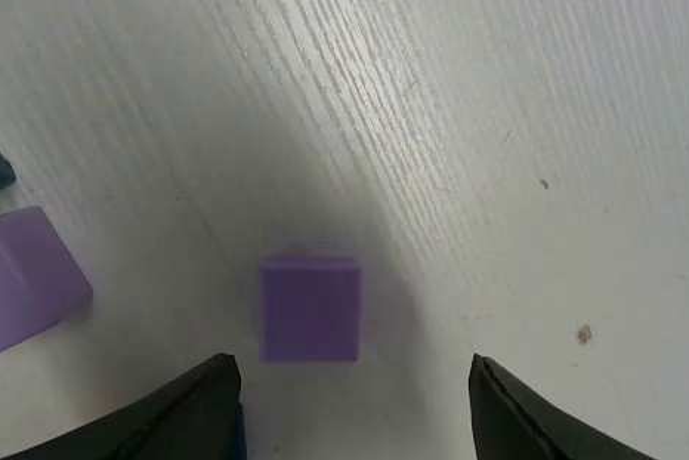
If the purple cube seen at x=309, y=292 were in the middle of the frame, which direction, left or right, would the camera turn to put the purple block seen at x=0, y=281 there instead? Answer: left
If a cloth is pulled across the picture starting from the left edge, which gets covered first: the purple block seen at x=0, y=281 or the purple cube seen at x=309, y=292? Answer: the purple block
